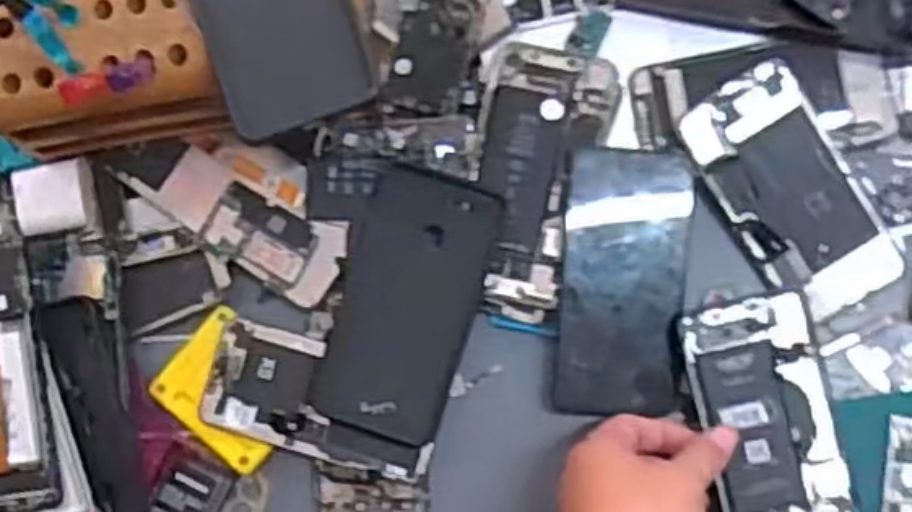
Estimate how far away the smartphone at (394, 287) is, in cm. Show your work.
Edges: (408, 164), (409, 448)
True size across the view ~ 16.9 cm
Size in pixels = sqrt((409 - 408)**2 + (448 - 164)**2) = 284 px
Focal length ~ 1030 px
Distance = focal length * true size / size in pixels = 1030 * 16.9 / 284 = 61.3 cm
